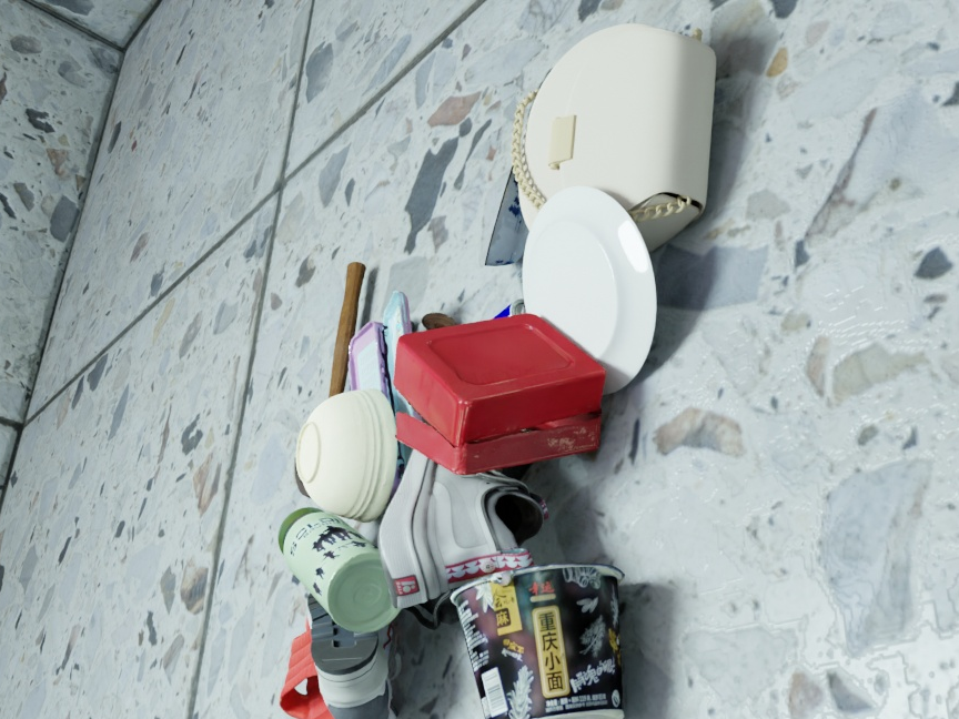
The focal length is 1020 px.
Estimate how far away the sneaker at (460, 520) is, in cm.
90.5
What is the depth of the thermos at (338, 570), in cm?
101.8
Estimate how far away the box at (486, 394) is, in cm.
89.7
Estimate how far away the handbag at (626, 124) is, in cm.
96.2
